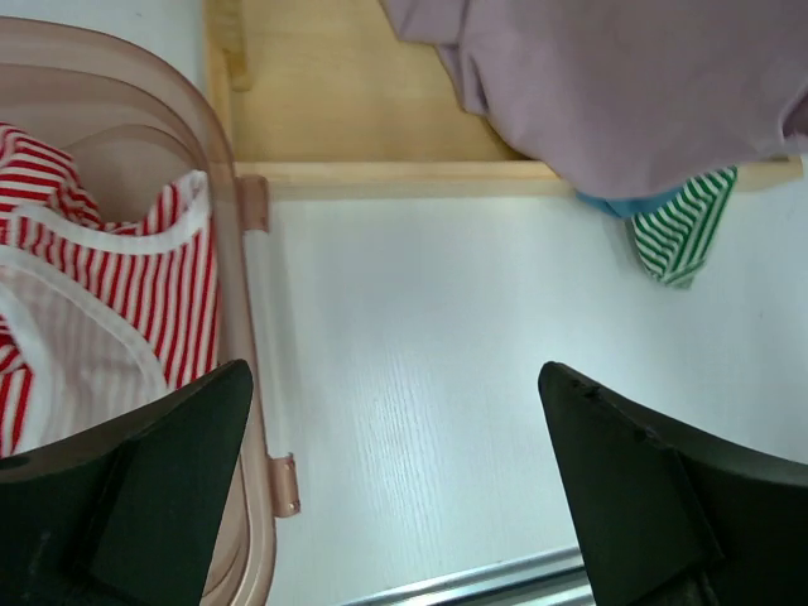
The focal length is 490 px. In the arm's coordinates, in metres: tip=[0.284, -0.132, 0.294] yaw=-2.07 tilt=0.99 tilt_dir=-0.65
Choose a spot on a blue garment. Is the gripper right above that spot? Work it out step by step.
Blue garment: at (626, 207)
Where the gripper would land: (326, 364)
Error right in the picture: about 0.261 m
Error up in the picture: about 0.146 m
Picture right, in the arm's axes = (cos(yaw), sin(yaw)) = (cos(-2.07), sin(-2.07)) = (-0.479, -0.878)
Picture up, in the arm's axes = (-sin(yaw), cos(yaw)) = (0.878, -0.479)
Move = error right * picture right + error up * picture up = 0.261 * (-0.479, -0.878) + 0.146 * (0.878, -0.479) = (0.003, -0.299) m
New position = tip + move = (0.284, -0.132) + (0.003, -0.299) = (0.287, -0.431) m
Length of the move = sqrt(0.003^2 + (-0.299)^2) = 0.299 m
Lined up (within 0.02 m)? 0.299 >= 0.02, so no
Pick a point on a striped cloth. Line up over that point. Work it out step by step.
Striped cloth: at (674, 236)
Where the gripper would land: (326, 364)
Error right in the picture: about 0.326 m
Error up in the picture: about 0.127 m
Picture right, in the arm's axes = (cos(yaw), sin(yaw)) = (cos(-2.07), sin(-2.07)) = (-0.479, -0.878)
Picture up, in the arm's axes = (-sin(yaw), cos(yaw)) = (0.878, -0.479)
Move = error right * picture right + error up * picture up = 0.326 * (-0.479, -0.878) + 0.127 * (0.878, -0.479) = (-0.045, -0.347) m
New position = tip + move = (0.284, -0.132) + (-0.045, -0.347) = (0.239, -0.479) m
Length of the move = sqrt((-0.045)^2 + (-0.347)^2) = 0.350 m
Lined up already (within 0.02 m)? 0.350 >= 0.02, so no
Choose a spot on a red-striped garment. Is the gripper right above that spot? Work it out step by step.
Red-striped garment: at (144, 272)
Where the gripper would land: (326, 364)
Error right in the picture: about -0.130 m
Error up in the picture: about 0.061 m
Picture right, in the arm's axes = (cos(yaw), sin(yaw)) = (cos(-2.07), sin(-2.07)) = (-0.479, -0.878)
Picture up, in the arm's axes = (-sin(yaw), cos(yaw)) = (0.878, -0.479)
Move = error right * picture right + error up * picture up = -0.130 * (-0.479, -0.878) + 0.061 * (0.878, -0.479) = (0.116, 0.085) m
New position = tip + move = (0.284, -0.132) + (0.116, 0.085) = (0.400, -0.047) m
Length of the move = sqrt(0.116^2 + 0.085^2) = 0.144 m
Lined up (within 0.02 m)? 0.144 >= 0.02, so no
